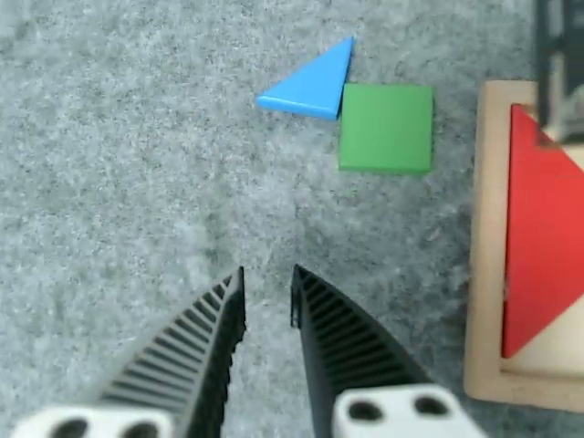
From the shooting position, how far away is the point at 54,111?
0.156 meters

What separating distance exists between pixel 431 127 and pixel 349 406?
0.102 m

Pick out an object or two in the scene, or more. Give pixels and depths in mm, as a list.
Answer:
- tray (484, 237): 137 mm
- blue triangle (310, 84): 146 mm
- green square (385, 128): 142 mm

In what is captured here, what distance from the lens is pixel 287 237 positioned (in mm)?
149

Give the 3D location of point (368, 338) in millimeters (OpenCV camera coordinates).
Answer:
(19, 27, 91)

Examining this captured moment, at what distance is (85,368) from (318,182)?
105 mm

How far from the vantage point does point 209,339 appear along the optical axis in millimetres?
93

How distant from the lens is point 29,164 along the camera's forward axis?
6.07 inches

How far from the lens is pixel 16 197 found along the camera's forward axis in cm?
15.4

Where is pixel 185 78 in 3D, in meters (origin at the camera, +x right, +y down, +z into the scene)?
(-0.036, -0.050, 0.154)

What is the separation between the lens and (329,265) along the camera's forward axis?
0.492 ft

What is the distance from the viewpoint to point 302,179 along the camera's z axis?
15.0 cm

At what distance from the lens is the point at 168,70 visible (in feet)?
0.508

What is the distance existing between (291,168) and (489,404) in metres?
0.107

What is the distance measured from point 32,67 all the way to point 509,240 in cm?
18.2
